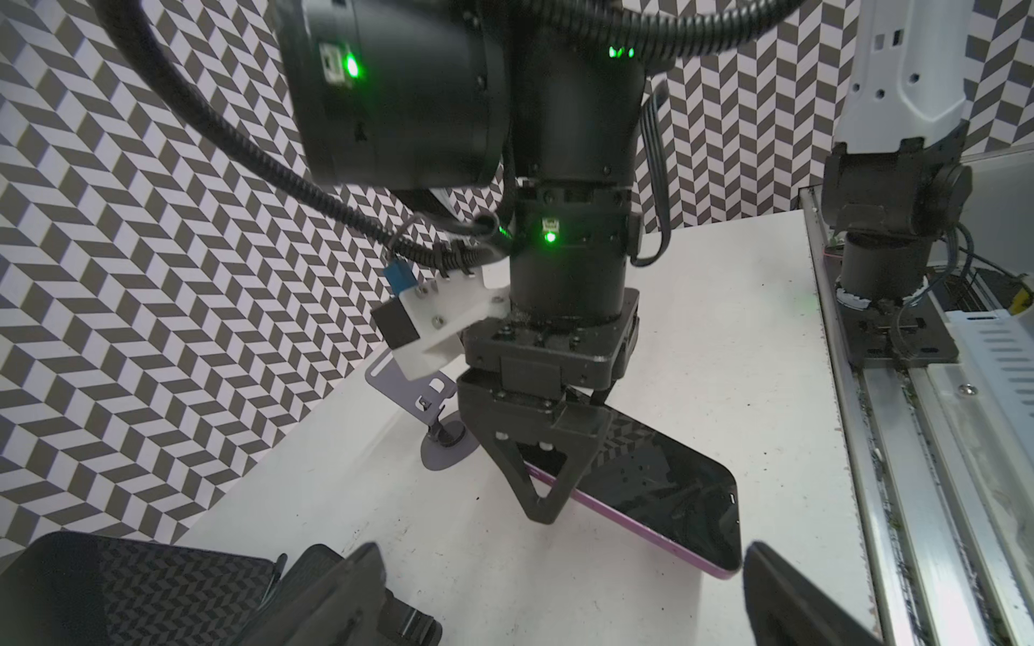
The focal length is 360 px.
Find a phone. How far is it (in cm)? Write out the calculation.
Location: (655, 485)
Edges: (646, 539), (693, 449)
Size in pixels = sqrt((693 - 646)^2 + (539 - 449)^2) = 102 px
Physical size ≈ 6.0 cm
Depth = focal length * physical size / size in pixels = 360 * 6.0 / 102 = 21.2 cm
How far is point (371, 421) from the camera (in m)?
0.506
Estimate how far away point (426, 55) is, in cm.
10.2
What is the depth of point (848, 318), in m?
0.352
